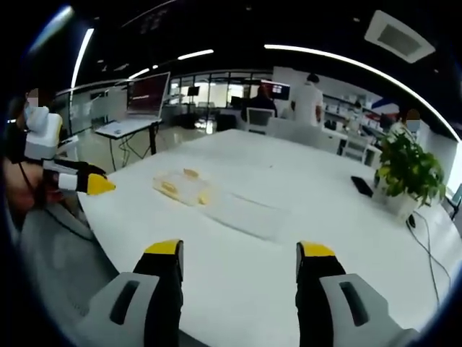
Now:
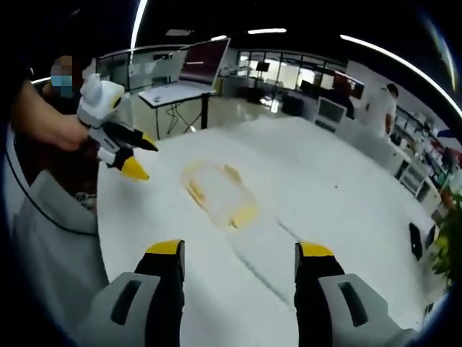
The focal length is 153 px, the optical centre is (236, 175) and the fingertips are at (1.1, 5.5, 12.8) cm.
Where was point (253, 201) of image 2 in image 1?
[211, 186]
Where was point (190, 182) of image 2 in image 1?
[162, 183]
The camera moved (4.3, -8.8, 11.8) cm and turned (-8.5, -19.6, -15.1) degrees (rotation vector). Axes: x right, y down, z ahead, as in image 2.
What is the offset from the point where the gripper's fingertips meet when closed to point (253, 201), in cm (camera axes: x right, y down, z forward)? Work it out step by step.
In image 1: (211, 186)
Lens distortion: small
Without the rotation = (211, 186) rotated by (8.5, 19.6, 15.1) degrees = (264, 163)
Shift in y = 163 - 201 = -38 px
Pixels from centre = 163 - 175 = -12 px
Depth = (focal length * move down - pixels from centre * move ahead) / shift = (153 * (-8.8) - (-12) * 11.8) / (-38) = (-1346.4 - (-141.6)) / (-38) = -1204.8 / (-38) = 31.7 cm
Right of the camera = (x - centre x) * depth / focal length = (253 - 236) * 31.7 / 153 = 3.5 cm
Down from the camera = (y - centre y) * depth / focal length = (201 - 175) * 31.7 / 153 = 5.4 cm
Offset = (right, down, depth) - fingertips = (3.5, 5.4, 31.7) - (1.1, 5.5, 12.8) = (2.4, -0.1, 18.9) cm
Is that point where the fingertips would close? no
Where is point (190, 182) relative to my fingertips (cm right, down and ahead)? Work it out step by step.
In image 1: (162, 183)
Lens distortion: too large to triangulate
Depth: about 30.9 cm
Right of the camera: about -9.6 cm
Down from the camera: about 1.4 cm
Offset = (right, down, depth) - fingertips = (-9.6, 1.4, 30.9) - (1.1, 5.5, 12.8) = (-10.7, -4.1, 18.1) cm
Is that point where the fingertips would close? no
